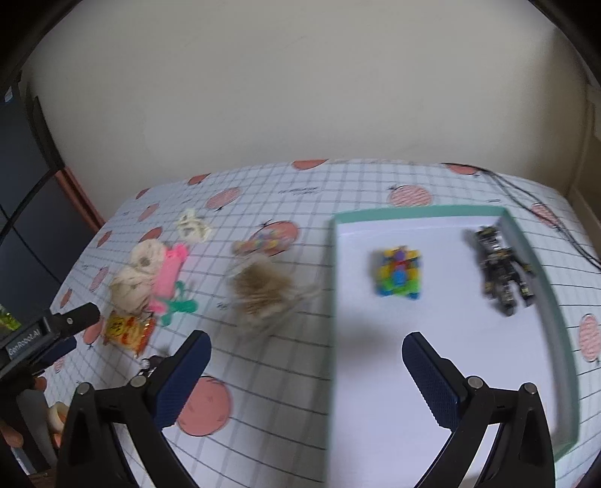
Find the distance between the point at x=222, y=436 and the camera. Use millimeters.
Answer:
153
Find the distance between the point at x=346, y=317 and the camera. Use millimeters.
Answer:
204
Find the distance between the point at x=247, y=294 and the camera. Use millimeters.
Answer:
207
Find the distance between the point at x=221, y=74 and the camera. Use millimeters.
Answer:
352
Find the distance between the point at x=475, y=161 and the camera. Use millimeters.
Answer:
337
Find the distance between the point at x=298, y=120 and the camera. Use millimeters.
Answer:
401
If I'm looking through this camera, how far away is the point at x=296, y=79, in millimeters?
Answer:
337
